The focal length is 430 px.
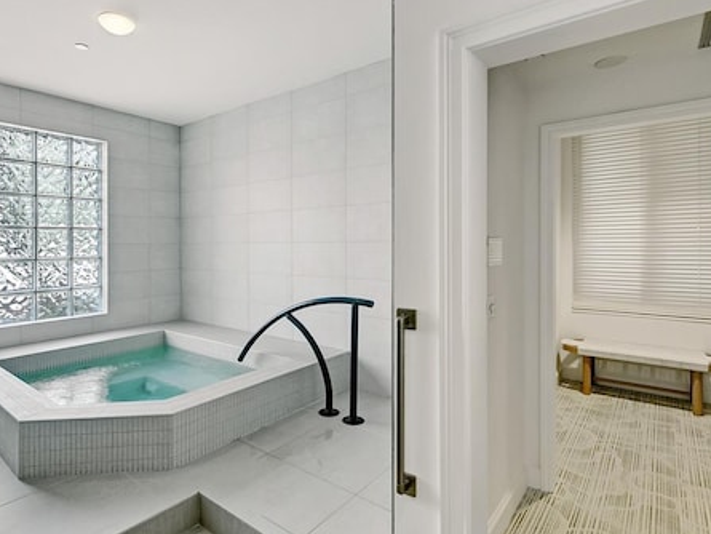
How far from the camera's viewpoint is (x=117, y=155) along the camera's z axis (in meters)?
4.52

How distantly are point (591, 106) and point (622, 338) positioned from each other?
9.53 ft

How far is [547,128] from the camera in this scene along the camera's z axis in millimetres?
2553

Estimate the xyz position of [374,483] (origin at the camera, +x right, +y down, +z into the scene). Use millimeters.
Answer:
(81, 1077, 2266)

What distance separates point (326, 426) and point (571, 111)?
2409 millimetres

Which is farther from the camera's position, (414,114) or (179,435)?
(179,435)

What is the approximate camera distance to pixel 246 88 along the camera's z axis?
4015 millimetres

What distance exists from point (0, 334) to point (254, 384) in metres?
2.73

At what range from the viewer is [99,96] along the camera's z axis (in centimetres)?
405

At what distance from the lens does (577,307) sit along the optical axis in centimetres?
477

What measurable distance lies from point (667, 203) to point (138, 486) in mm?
4828

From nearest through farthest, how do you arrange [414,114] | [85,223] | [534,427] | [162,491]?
[414,114]
[162,491]
[534,427]
[85,223]

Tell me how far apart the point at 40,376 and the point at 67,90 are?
2.66m

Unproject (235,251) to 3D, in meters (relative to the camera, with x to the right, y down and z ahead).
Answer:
(-1.34, -0.18, 4.67)

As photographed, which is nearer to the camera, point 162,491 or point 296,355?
point 162,491

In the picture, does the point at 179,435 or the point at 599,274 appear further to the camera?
the point at 599,274

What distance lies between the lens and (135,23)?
2.70 metres

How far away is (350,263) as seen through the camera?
3.76 meters

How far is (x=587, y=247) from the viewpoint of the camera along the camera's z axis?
4.74 meters

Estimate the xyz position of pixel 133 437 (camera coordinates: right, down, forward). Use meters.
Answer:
(-1.19, 0.90, 2.26)

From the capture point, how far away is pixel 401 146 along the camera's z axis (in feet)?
4.90

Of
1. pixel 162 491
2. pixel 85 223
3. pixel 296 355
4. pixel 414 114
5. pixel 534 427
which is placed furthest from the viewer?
pixel 85 223

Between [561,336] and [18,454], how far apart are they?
469 cm
